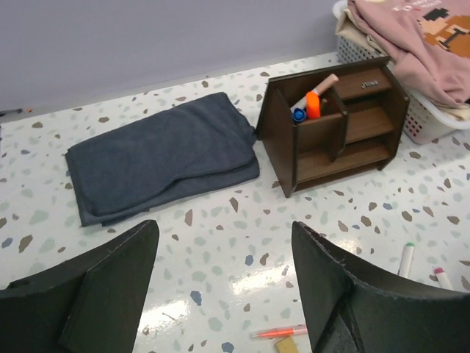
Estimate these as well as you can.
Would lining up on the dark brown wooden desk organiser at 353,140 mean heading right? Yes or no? yes
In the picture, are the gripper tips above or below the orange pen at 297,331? In the picture, the gripper tips are above the orange pen at 297,331.
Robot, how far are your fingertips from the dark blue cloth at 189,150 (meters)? The fingertips are 0.355 meters from the dark blue cloth at 189,150.
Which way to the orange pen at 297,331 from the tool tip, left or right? I'm going with right.
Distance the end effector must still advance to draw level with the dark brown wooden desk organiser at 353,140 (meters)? Close to 0.244 meters.
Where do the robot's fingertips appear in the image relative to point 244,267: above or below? In the image, the robot's fingertips are above point 244,267.
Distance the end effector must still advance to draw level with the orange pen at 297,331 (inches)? Roughly 0.7 inches.
